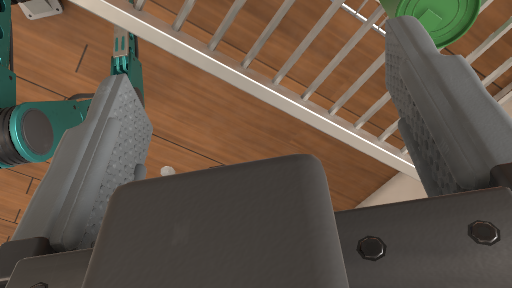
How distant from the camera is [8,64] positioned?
3.408 feet

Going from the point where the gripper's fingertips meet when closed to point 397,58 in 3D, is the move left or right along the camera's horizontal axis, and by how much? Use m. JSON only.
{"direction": "right", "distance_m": 0.045}

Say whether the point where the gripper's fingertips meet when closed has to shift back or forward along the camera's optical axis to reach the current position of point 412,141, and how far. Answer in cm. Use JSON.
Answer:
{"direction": "back", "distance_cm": 2.9}

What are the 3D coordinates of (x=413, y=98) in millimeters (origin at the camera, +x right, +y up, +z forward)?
(43, 13, 112)

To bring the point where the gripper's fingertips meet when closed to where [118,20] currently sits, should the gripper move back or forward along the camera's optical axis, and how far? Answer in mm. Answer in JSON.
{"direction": "forward", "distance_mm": 176}

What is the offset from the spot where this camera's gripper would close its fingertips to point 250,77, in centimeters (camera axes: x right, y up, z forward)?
(-0.6, 3.6, 21.9)

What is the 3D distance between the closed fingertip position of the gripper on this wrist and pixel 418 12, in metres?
0.17

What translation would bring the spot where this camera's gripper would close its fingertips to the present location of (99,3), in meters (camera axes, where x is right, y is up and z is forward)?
(-0.125, 0.086, 0.167)

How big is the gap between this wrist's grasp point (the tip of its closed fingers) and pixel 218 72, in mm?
218

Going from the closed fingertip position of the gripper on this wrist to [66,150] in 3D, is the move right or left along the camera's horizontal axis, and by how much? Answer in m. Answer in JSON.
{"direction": "left", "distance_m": 0.058}

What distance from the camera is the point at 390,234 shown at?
69mm

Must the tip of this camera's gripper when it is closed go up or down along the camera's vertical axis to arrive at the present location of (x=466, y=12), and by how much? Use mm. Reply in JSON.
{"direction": "up", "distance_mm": 61}

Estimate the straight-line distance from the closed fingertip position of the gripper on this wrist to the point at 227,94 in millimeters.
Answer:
1288

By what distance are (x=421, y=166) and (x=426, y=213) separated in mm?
54

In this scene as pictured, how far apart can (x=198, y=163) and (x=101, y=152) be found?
1.55 m

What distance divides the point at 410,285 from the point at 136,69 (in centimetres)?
94.8

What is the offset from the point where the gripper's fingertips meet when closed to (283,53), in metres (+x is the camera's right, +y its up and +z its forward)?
(0.088, 0.269, 1.171)

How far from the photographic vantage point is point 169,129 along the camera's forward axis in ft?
5.03

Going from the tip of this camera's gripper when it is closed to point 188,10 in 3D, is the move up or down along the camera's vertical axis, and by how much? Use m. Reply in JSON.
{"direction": "up", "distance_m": 0.086}

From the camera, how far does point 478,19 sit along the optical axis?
126.1 centimetres
